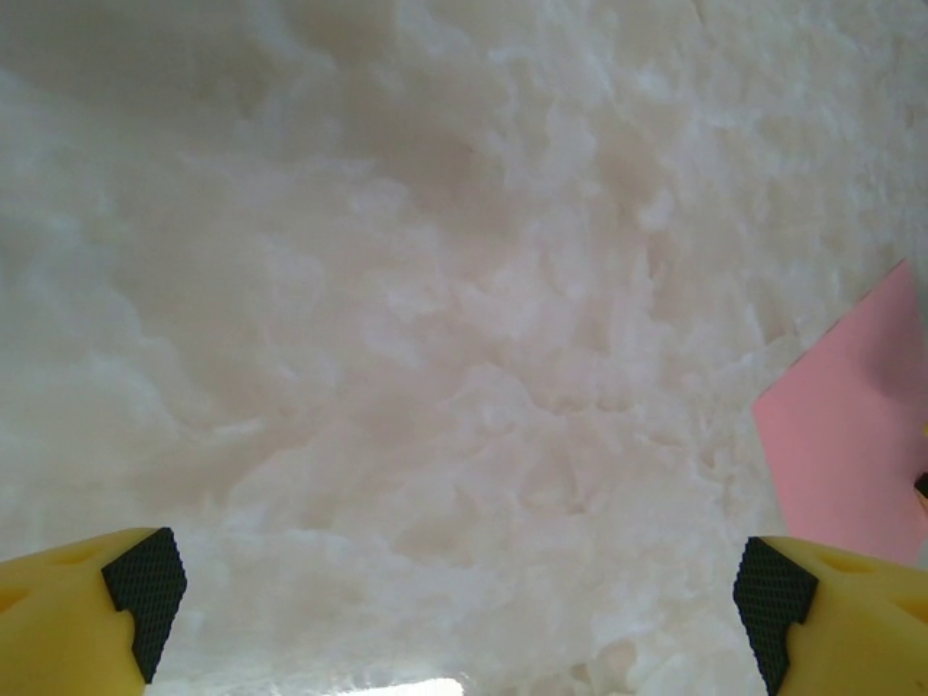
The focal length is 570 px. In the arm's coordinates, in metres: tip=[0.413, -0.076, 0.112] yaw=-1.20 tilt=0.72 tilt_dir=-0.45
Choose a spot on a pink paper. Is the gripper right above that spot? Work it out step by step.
Pink paper: pixel (838, 421)
Spot straight below the gripper: (289, 466)
Gap right in the image ≈ 0.329 m
Gap up in the image ≈ -0.004 m
Image right, in the arm's axes = (cos(yaw), sin(yaw)) = (cos(-1.20), sin(-1.20)) = (0.362, -0.932)
Image up, in the arm's axes = (-sin(yaw), cos(yaw)) = (0.932, 0.362)
Move = gap right × image right + gap up × image up = 0.329 × (0.362, -0.932) + (-0.004) × (0.932, 0.362) = (0.115, -0.308) m
Target = tip + move = (0.413, -0.076) + (0.115, -0.308) = (0.528, -0.384) m
Length of the move = √(0.115² + (-0.308)²) = 0.329 m
Lined up (within 0.02 m)? 0.329 ≥ 0.02, so no
